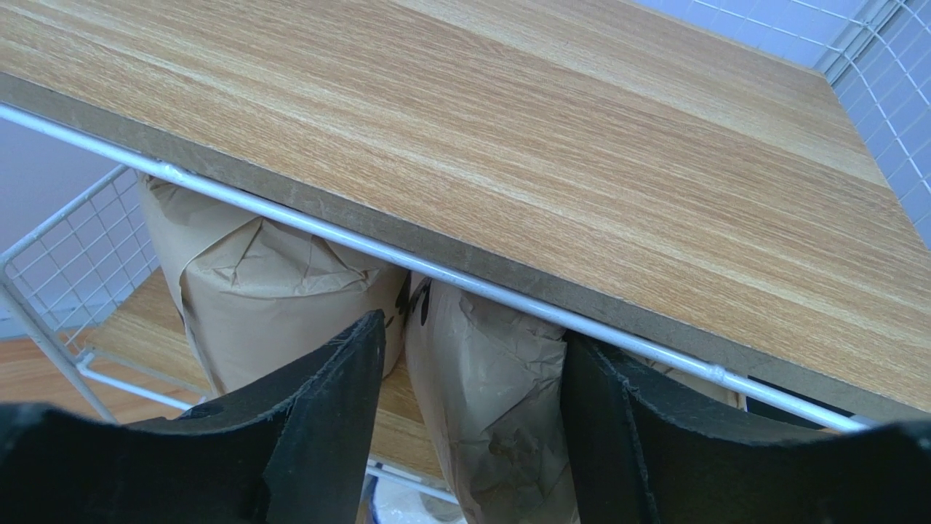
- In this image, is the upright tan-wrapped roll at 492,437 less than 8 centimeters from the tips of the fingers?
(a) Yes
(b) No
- a
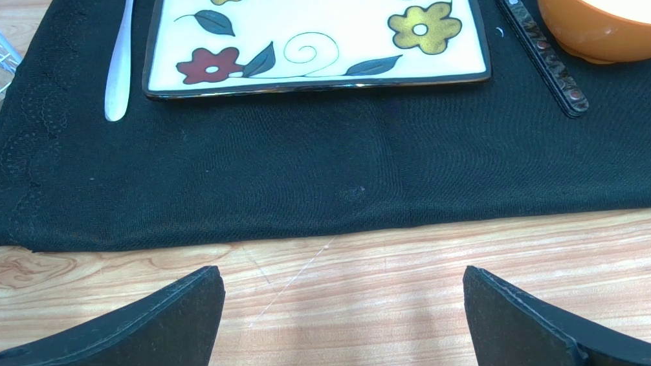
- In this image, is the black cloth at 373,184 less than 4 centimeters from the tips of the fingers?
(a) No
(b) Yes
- a
